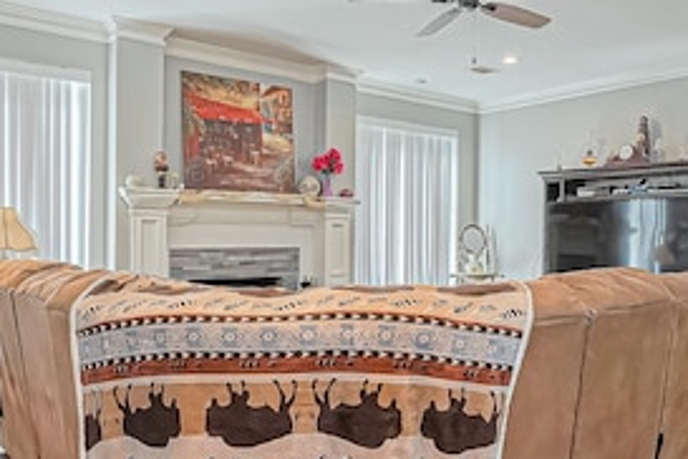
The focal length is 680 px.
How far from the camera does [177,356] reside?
1766 mm

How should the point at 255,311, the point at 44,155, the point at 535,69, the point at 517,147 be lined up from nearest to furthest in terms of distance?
the point at 255,311 → the point at 44,155 → the point at 535,69 → the point at 517,147

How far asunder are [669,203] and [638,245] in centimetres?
44

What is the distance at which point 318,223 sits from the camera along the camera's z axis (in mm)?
5900

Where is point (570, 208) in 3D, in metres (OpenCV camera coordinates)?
(2.11, -0.19, 6.01)

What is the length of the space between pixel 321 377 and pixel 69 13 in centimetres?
403

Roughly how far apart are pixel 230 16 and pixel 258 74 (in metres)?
0.94

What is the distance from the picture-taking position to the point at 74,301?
1.94 metres

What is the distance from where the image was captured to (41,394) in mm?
2507

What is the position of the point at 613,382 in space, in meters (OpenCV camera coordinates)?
(0.86, 0.48, 2.04)

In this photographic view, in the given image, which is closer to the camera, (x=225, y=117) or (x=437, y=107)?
(x=225, y=117)

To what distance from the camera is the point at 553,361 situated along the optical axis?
1.80 m

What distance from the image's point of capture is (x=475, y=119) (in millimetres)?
7431

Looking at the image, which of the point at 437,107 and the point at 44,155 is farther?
the point at 437,107

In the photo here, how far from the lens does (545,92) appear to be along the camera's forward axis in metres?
6.61

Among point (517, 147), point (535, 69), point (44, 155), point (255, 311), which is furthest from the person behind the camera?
point (517, 147)

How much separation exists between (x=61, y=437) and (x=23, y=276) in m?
0.70

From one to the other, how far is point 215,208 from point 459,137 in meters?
3.10

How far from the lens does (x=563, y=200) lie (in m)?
6.05

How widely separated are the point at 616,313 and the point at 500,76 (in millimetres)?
4578

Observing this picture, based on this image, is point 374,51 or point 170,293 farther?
point 374,51

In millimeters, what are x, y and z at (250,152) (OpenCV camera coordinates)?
(-718, -621, 5650)

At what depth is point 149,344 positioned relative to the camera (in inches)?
70.0
